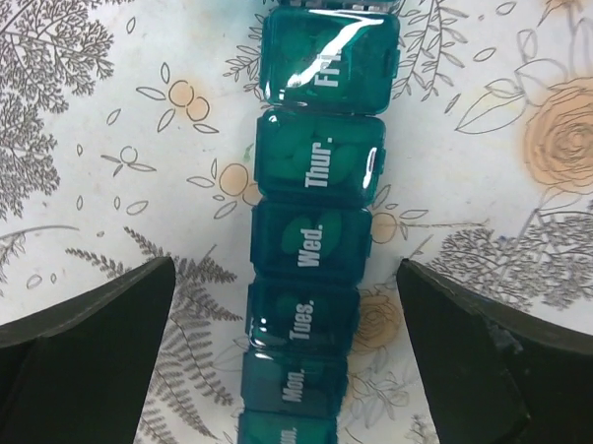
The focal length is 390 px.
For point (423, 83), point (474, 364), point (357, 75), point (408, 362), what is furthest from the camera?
point (408, 362)

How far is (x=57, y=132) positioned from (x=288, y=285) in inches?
4.15

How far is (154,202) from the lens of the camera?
0.15 m

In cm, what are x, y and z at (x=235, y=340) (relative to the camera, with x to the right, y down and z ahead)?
(-2.7, 5.2, 16.8)

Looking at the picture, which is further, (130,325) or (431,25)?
(431,25)

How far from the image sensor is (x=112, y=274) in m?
0.16

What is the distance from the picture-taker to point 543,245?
0.503 feet

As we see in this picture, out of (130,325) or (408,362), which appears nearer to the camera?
(130,325)

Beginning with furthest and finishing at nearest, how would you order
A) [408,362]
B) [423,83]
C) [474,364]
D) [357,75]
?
1. [408,362]
2. [423,83]
3. [357,75]
4. [474,364]

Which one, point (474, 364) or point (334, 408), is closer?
point (474, 364)

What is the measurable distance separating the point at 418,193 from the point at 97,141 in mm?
124

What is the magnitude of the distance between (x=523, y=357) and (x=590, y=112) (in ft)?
0.37

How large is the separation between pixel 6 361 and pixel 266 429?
0.11 m

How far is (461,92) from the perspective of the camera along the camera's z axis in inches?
5.43

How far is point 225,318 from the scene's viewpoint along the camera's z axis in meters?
0.17

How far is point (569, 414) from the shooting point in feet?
0.20

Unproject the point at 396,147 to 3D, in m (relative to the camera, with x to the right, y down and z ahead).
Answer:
(0.037, -0.028, 0.144)

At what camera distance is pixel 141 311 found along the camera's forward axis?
0.387 ft

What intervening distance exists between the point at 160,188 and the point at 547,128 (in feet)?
0.48

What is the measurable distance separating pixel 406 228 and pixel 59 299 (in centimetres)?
15.0

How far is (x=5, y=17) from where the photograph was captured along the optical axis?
0.13 metres

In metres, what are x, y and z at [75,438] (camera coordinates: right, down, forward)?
(-0.048, 0.047, 0.083)

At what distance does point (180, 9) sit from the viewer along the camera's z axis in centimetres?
13.2
